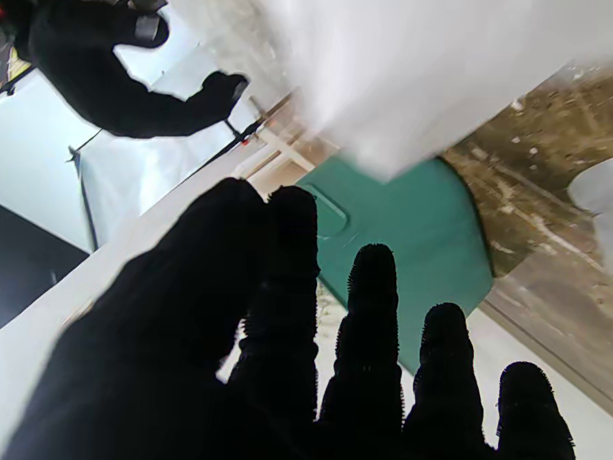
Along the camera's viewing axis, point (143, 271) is 6.8 centimetres out.
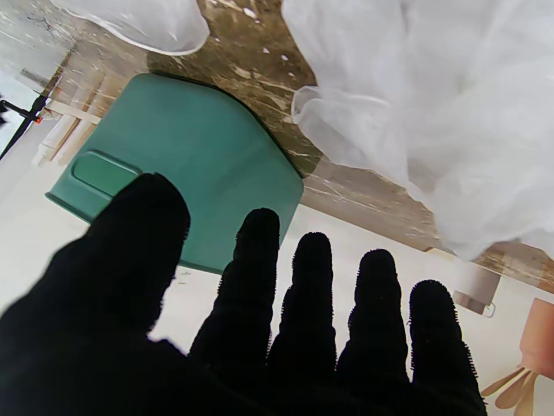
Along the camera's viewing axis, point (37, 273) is 75.3 centimetres out.
